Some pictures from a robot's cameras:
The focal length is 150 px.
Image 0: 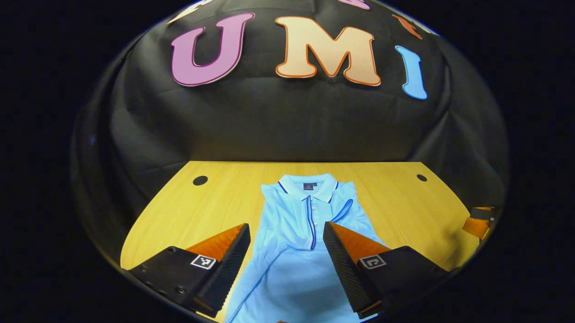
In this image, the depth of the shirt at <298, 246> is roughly 8.8 inches.
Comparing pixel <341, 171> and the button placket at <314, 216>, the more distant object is pixel <341, 171>.
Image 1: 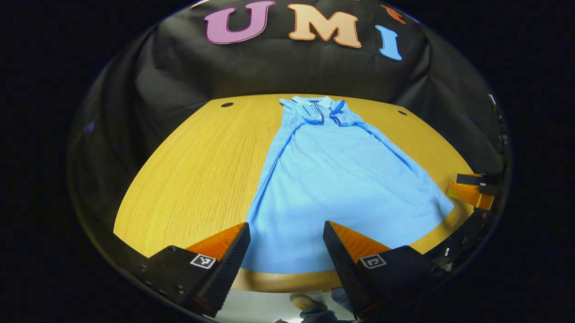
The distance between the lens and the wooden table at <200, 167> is 10.0 inches.
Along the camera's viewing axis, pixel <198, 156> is 11.0 inches out.
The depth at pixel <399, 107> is 23.9 inches.
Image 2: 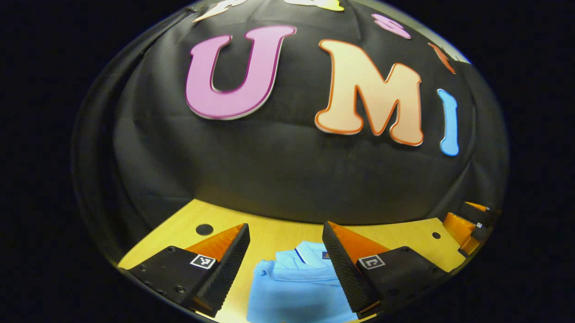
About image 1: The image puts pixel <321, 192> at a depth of 8.5 inches.
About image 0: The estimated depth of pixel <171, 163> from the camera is 19.3 inches.
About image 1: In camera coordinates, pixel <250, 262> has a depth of 5.3 inches.
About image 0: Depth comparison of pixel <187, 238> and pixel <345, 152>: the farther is pixel <345, 152>.
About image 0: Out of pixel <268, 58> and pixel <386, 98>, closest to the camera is pixel <268, 58>.
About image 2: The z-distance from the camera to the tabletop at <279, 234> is 14.3 inches.
